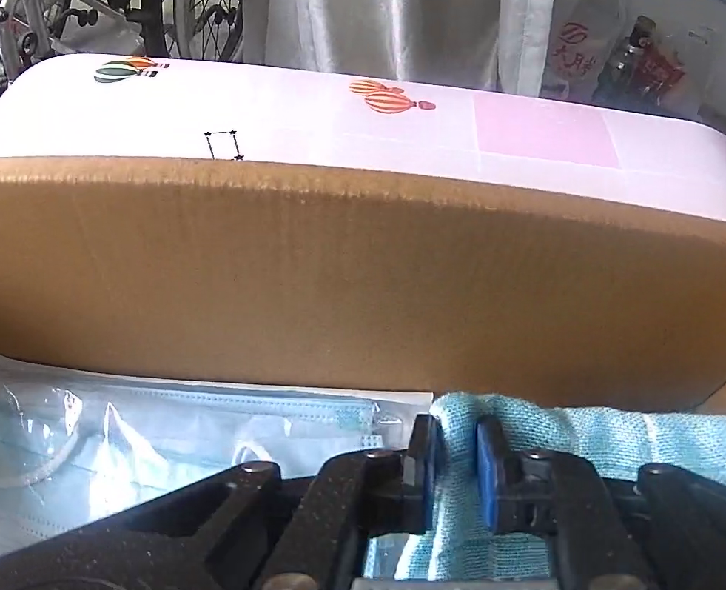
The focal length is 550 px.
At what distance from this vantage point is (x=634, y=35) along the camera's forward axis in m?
1.098

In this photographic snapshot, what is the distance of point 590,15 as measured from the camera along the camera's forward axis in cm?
99.2

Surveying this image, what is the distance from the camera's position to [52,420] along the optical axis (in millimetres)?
186

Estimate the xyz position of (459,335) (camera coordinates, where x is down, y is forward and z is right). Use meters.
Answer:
(0.013, 0.171, 0.031)

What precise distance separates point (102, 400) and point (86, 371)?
1.8cm

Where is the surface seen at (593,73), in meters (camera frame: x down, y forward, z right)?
(-0.520, 1.114, 0.517)

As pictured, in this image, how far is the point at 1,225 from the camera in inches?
5.27

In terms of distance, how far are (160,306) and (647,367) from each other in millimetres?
175

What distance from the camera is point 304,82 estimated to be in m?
0.353

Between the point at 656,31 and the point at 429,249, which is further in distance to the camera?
the point at 656,31

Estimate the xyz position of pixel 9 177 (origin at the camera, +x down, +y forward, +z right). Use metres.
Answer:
(-0.030, 0.121, -0.095)

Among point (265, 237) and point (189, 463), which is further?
point (189, 463)

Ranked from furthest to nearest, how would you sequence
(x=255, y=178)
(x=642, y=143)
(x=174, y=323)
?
(x=642, y=143) > (x=174, y=323) > (x=255, y=178)

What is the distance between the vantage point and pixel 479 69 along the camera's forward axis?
2.401ft

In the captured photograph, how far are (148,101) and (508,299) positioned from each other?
0.956ft

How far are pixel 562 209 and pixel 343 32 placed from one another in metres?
0.671

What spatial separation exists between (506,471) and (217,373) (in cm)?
12.8

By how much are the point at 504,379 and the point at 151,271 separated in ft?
0.418

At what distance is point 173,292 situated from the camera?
0.515ft

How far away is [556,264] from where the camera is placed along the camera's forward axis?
0.463 feet

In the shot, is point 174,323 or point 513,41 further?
point 513,41

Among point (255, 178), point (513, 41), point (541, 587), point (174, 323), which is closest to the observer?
point (541, 587)

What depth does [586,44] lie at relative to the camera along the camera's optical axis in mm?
1041
